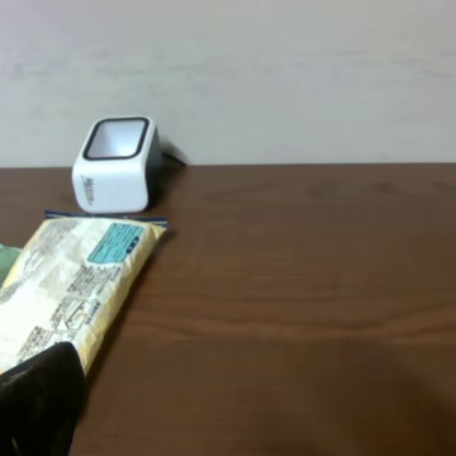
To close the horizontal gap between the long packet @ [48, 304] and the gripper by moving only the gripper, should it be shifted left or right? left
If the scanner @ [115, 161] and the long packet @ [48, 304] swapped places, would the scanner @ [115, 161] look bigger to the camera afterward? yes
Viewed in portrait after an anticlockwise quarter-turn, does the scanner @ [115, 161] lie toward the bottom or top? bottom
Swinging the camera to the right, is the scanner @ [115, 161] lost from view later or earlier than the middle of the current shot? earlier
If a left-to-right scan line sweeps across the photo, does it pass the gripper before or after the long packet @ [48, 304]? after
